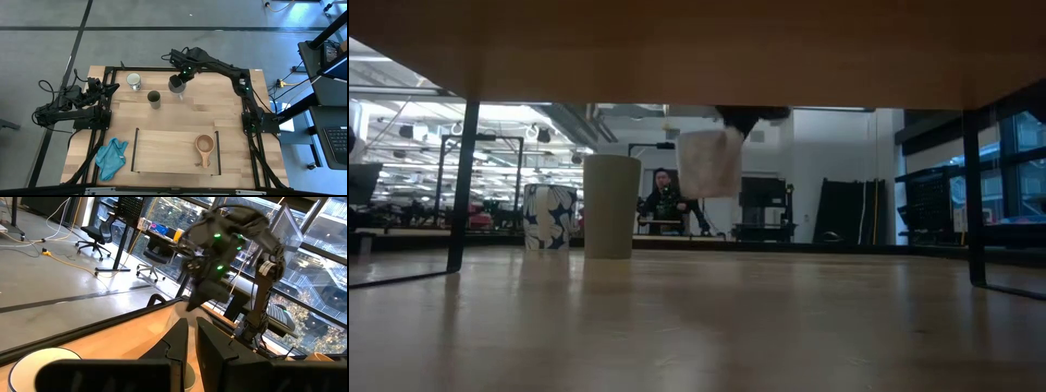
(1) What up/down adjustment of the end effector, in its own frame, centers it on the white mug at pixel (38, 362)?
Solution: Down 11.7 centimetres
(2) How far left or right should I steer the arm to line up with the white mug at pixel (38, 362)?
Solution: Left 20.5 centimetres
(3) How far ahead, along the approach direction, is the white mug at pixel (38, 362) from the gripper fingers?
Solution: 10.3 centimetres
